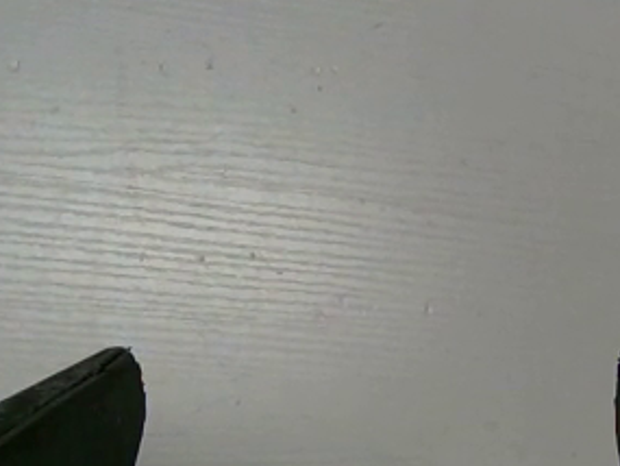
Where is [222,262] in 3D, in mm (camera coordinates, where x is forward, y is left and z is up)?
(323, 31, -11)

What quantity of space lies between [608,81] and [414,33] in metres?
0.094

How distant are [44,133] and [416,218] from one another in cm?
14.2

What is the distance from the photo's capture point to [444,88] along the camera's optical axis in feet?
1.167

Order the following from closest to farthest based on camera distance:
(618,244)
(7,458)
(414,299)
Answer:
(7,458)
(414,299)
(618,244)

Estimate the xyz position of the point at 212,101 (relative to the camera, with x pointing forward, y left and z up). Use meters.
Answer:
(0.330, 0.036, 0.049)

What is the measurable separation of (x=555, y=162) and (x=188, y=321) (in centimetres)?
17.0

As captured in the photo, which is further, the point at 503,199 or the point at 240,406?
the point at 503,199

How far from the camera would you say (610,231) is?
0.366m

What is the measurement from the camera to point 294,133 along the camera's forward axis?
0.337m

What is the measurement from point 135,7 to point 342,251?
0.389ft

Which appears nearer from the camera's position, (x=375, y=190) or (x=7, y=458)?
(x=7, y=458)

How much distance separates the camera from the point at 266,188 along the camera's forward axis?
0.331 meters

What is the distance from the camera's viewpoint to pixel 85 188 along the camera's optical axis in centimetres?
31.5

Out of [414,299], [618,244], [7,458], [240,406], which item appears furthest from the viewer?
[618,244]

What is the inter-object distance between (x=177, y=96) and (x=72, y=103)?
37mm

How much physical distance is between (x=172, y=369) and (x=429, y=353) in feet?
0.327

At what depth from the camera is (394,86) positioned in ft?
1.148

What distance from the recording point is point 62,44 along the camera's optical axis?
32.0 centimetres

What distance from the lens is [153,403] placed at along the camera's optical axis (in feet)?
1.015

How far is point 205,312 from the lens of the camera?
31.9cm

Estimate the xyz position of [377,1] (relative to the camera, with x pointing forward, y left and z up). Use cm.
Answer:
(35.4, -2.8, 9.5)
